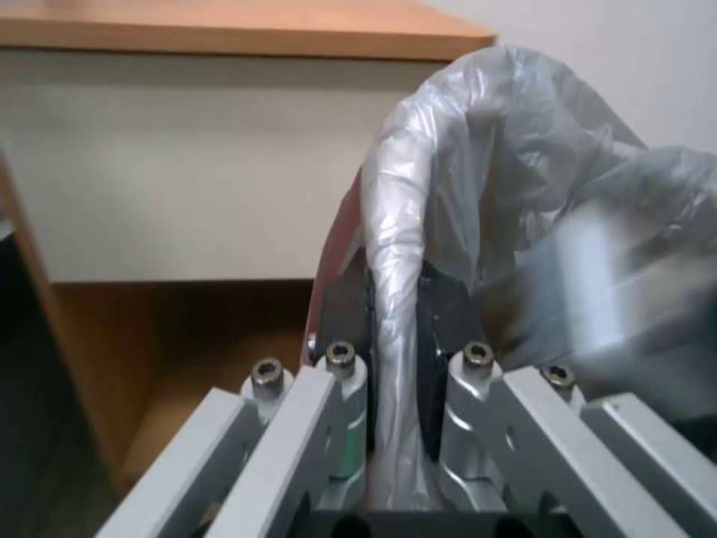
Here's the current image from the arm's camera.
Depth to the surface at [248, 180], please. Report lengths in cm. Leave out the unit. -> 29.3
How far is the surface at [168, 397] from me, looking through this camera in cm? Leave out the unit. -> 52.1
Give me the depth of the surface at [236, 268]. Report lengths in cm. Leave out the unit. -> 32.4
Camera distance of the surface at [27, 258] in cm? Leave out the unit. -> 31.2
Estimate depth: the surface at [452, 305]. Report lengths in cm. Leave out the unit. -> 10.7
